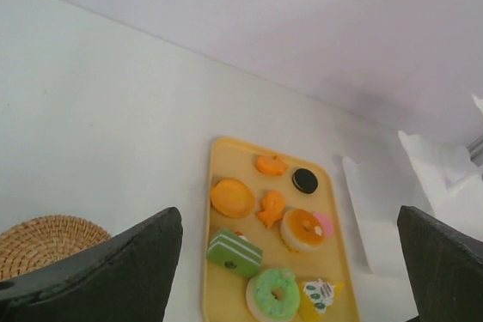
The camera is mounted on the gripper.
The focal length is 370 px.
Operator: Is the woven coaster @ <42, 240> lost if only the left half of the frame is kept? Format: JSON
Robot: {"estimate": "no"}
Operator: A vertical line starts at the photo's centre and slides sideways. To reach a side edge without ever crossing the woven coaster @ <42, 240>, which way should it slide, right or left? Format: JSON
Robot: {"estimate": "right"}
